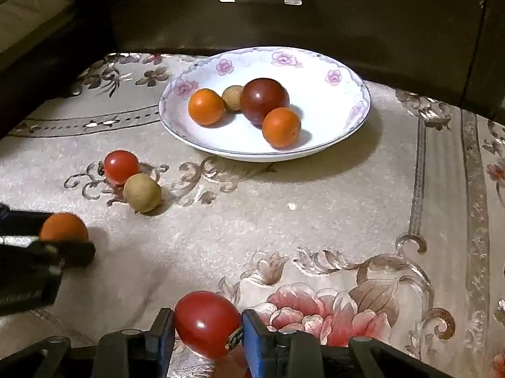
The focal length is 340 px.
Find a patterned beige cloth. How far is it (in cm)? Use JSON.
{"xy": [416, 232], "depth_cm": 20.1}
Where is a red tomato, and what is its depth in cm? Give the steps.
Position in the image: (206, 318)
Edge pixels: (191, 349), (218, 295)
Apparent span = sqrt((218 - 191)^2 + (349 - 295)^2) = 60 px
Real span ≈ 2.5 cm
Depth = focal length * real span / apparent span = 340 * 2.5 / 60 = 14.2 cm
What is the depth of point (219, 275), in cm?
20.9
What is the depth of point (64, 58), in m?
0.415
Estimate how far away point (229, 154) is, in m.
0.225
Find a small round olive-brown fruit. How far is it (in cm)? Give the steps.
Position in the image: (142, 193)
Edge pixels: (128, 178), (155, 206)
Apparent span = sqrt((155 - 128)^2 + (206 - 178)^2) = 39 px
Real span ≈ 2.9 cm
Depth = focal length * real span / apparent span = 340 * 2.9 / 39 = 25.3 cm
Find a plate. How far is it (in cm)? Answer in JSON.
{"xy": [329, 97], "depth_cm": 28.4}
